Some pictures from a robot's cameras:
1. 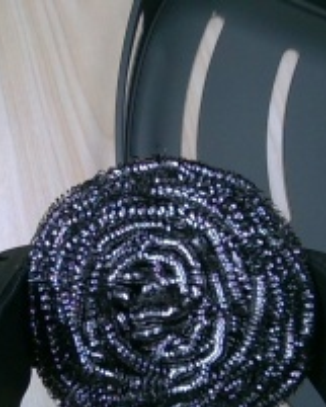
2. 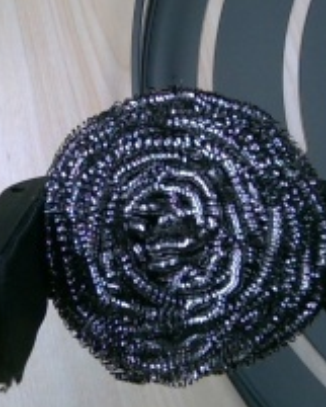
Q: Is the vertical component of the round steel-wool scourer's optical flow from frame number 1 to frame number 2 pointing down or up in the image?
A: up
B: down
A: A
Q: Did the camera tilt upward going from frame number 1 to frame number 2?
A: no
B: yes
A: A
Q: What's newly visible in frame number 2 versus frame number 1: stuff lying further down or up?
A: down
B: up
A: A
